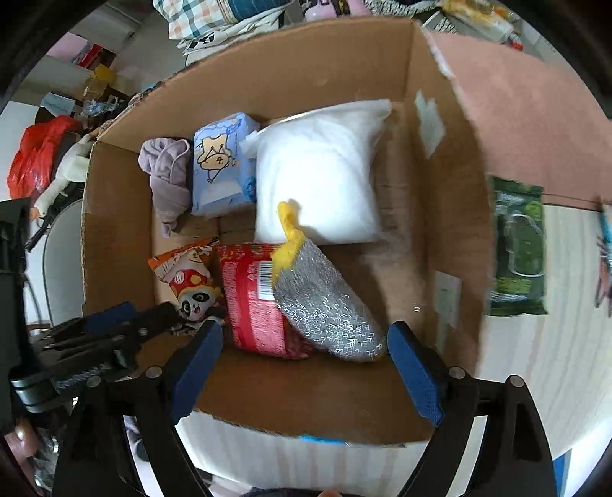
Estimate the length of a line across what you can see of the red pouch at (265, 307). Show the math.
Physical size ≈ 9.1 cm
Opposite edges: (253, 244), (275, 355)
Size in the image = √((275 - 253)² + (355 - 244)²) = 113 px
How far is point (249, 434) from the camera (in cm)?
24.2
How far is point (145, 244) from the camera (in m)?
0.25
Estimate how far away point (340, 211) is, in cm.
13.8
